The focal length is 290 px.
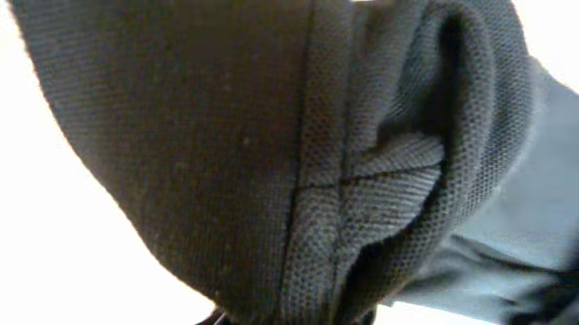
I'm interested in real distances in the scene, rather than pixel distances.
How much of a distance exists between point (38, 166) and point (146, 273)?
0.313 ft

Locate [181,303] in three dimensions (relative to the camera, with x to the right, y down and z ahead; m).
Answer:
(-0.084, 0.108, 0.225)

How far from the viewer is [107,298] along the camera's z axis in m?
0.22

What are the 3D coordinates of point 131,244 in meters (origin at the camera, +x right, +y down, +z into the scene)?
(-0.103, 0.052, 0.189)

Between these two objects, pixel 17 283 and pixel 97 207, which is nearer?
pixel 97 207

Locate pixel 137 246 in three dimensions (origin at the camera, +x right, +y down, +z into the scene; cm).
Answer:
(-9.9, 5.4, 19.0)

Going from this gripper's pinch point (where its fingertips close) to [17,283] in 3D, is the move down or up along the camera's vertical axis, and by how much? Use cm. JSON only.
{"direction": "down", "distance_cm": 5.0}

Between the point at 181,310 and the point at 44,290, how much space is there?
0.315 ft

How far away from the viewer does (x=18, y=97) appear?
13.6cm

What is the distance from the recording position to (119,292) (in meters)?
0.21

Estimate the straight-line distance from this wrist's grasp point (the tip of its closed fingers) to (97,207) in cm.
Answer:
13.7

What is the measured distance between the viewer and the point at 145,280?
8.18 inches

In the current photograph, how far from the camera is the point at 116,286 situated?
0.691 ft

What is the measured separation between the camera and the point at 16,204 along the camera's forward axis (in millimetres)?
168

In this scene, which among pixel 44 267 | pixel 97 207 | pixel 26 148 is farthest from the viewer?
pixel 44 267

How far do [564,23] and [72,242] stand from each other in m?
0.29

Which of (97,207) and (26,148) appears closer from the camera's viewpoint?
(26,148)

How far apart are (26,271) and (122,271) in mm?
63

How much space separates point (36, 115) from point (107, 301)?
5.92 inches

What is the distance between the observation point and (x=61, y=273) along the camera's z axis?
0.20 metres

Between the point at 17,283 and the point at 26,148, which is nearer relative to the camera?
the point at 26,148

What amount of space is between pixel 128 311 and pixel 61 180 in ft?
0.41

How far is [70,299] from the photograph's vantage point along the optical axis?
8.48 inches

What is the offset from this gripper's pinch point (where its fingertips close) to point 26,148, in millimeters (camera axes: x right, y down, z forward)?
(-135, -41, 55)

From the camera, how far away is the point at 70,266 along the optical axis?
7.79 inches

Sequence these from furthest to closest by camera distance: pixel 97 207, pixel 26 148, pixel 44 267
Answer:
pixel 44 267
pixel 97 207
pixel 26 148
